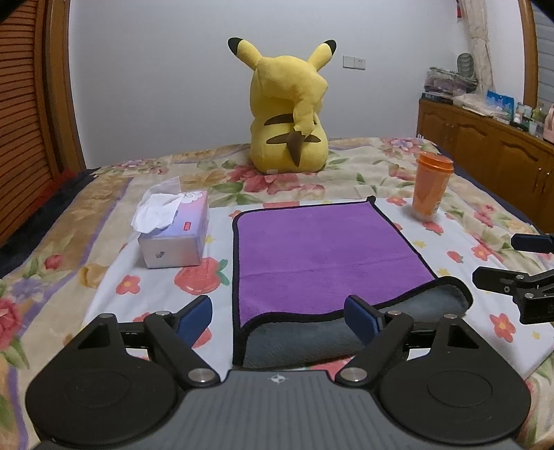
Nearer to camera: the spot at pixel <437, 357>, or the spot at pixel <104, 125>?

the spot at pixel <437, 357>

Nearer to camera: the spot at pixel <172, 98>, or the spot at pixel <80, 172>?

the spot at pixel <80, 172>

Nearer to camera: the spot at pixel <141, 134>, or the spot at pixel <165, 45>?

the spot at pixel <165, 45>

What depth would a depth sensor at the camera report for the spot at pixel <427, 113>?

1.54m

